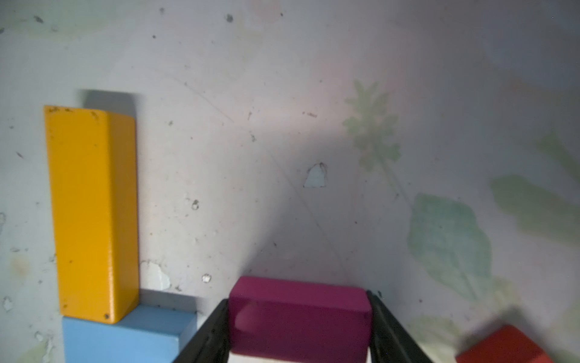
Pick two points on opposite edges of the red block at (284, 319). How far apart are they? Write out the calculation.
Actual span: about 5.8 cm
Edges: (229, 314), (371, 329)
Apparent span = sqrt((371 - 229)^2 + (329 - 314)^2) = 143 px
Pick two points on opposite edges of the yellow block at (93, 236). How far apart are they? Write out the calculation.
Actual span: about 8.9 cm
Edges: (89, 109), (96, 321)
Apparent span = sqrt((96 - 89)^2 + (321 - 109)^2) = 212 px
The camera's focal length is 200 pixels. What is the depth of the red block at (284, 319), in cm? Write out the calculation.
Distance = focal length * actual span / apparent span = 200 * 5.8 / 143 = 8.1 cm
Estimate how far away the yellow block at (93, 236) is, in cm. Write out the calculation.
Distance = focal length * actual span / apparent span = 200 * 8.9 / 212 = 8.4 cm
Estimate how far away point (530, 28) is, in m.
0.076
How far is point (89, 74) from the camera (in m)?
0.096
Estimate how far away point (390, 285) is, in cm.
9.4
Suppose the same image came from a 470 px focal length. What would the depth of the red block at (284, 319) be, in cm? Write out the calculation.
Distance = focal length * actual span / apparent span = 470 * 5.8 / 143 = 19.1 cm
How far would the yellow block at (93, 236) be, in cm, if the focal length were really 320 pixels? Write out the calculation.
Distance = focal length * actual span / apparent span = 320 * 8.9 / 212 = 13.4 cm
